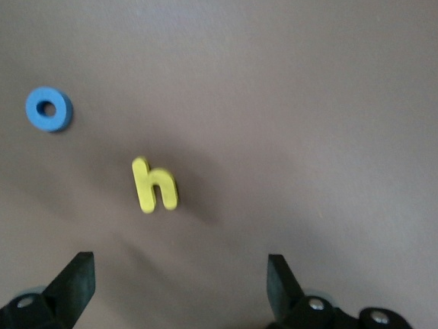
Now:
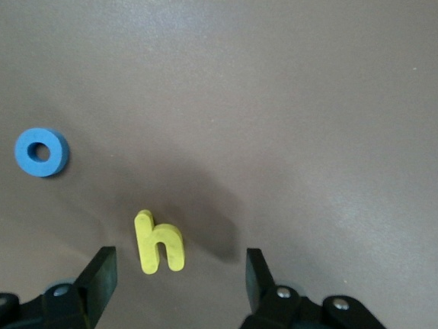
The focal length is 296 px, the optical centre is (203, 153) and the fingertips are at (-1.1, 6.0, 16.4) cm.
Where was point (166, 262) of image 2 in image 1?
[161, 202]
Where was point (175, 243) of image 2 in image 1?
[168, 184]
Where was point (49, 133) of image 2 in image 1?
[55, 91]
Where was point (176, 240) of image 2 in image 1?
[169, 181]
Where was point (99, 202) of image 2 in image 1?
[100, 153]
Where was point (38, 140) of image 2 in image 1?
[46, 98]
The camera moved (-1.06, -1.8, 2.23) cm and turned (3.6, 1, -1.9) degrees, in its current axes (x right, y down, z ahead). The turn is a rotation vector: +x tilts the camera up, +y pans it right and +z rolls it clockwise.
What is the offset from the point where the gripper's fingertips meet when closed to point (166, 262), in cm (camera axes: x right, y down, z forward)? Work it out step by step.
In image 1: (161, 202)
Lens distortion: small
With the camera's turn undone = (161, 202) rotated by (-3.6, -1, 1.9) degrees = (153, 220)
Shift in y = 220 - 262 = -42 px
Pixels from centre = 220 - 153 = 67 px
Depth = (focal length × move down - pixels from centre × move ahead) / shift = (296 × (-1.8) - 67 × 2.23) / (-42) = (-532.8 - 149.41) / (-42) = -682.21 / (-42) = 16.2 cm
Right of the camera = (x - centre x) × depth / focal length = (166 - 203) × 16.2 / 296 = -2.0 cm
Down from the camera = (y - centre y) × depth / focal length = (262 - 153) × 16.2 / 296 = 6.0 cm
From the fingertips = (right, down, depth) - fingertips = (-2.0, 6.0, 16.2) - (-1.1, 6.0, 16.4) = (-0.9, 0.0, -0.2) cm
Between the fingers? yes
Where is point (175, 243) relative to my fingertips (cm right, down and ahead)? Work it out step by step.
In image 1: (168, 184)
Lens distortion: small
With the camera's turn undone = (168, 184) rotated by (-3.6, -1, 1.9) degrees = (161, 202)
Shift in y = 202 - 243 = -41 px
Pixels from centre = 202 - 153 = 49 px
Depth = (focal length × move down - pixels from centre × move ahead) / shift = (296 × (-1.8) - 49 × 2.23) / (-41) = (-532.8 - 109.27) / (-41) = -642.07 / (-41) = 15.7 cm
Right of the camera = (x - centre x) × depth / focal length = (175 - 203) × 15.7 / 296 = -1.5 cm
Down from the camera = (y - centre y) × depth / focal length = (243 - 153) × 15.7 / 296 = 4.8 cm
From the fingertips = (right, down, depth) - fingertips = (-1.5, 4.8, 15.7) - (-1.1, 6.0, 16.4) = (-0.4, -1.2, -0.7) cm
Between the fingers? maybe
